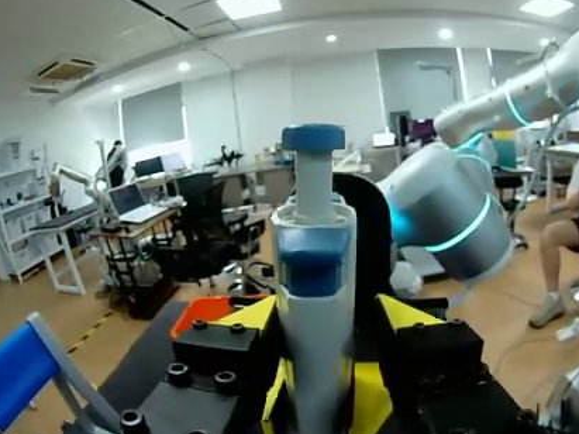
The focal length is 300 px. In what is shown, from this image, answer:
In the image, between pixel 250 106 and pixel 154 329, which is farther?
pixel 250 106

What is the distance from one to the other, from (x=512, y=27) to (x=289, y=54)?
12.027 ft

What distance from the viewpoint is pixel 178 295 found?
2.403 metres

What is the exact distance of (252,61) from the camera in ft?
15.346

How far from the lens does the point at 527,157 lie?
307.5 cm

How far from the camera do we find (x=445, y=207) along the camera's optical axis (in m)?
0.279

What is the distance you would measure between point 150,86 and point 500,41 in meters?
6.557

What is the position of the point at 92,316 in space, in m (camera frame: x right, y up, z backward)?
(-1.743, -0.905, -2.106)

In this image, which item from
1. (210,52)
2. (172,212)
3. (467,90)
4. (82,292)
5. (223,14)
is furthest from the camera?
(467,90)

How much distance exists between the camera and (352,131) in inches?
196.46

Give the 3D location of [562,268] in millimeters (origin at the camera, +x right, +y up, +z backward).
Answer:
(2107, -488, -1595)

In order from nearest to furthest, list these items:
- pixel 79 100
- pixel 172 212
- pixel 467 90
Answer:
pixel 172 212 < pixel 79 100 < pixel 467 90

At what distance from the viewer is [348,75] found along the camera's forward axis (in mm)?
4733

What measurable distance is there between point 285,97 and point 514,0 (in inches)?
157.32

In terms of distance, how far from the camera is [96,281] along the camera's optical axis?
9.184 feet

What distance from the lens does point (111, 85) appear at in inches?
157.94

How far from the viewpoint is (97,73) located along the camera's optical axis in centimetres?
351.9

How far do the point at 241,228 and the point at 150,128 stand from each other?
180.98 inches

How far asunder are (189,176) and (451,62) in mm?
5015

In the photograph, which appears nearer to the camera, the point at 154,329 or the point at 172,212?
the point at 154,329

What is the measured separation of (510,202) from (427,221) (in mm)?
2490

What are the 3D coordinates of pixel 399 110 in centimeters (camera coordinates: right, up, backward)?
(195.1, 189.4, -485.5)

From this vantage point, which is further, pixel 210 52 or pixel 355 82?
pixel 355 82
